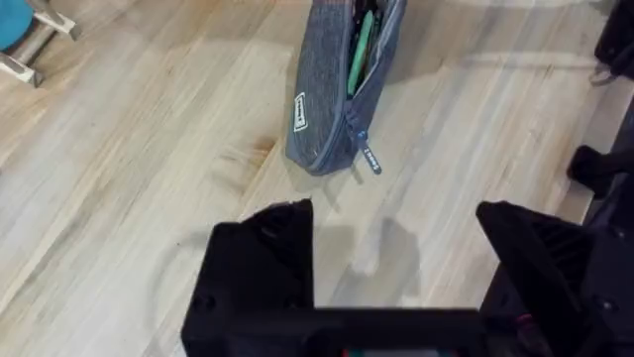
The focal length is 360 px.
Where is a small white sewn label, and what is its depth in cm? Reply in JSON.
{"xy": [300, 125], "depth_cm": 36.7}
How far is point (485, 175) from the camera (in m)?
0.43
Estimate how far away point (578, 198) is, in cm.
43.2
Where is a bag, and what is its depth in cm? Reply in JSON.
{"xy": [335, 99], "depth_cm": 32.8}
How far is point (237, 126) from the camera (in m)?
0.41
